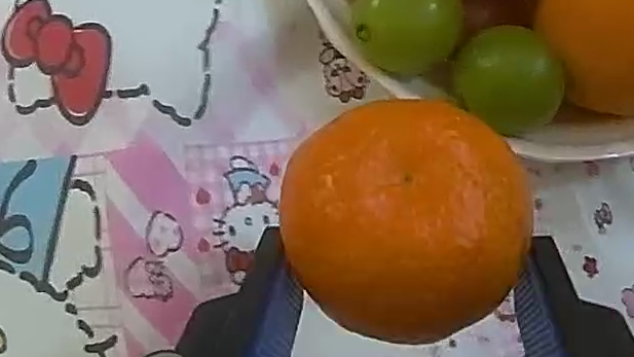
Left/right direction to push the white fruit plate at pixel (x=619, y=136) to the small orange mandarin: left.
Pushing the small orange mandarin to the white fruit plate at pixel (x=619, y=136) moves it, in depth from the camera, farther
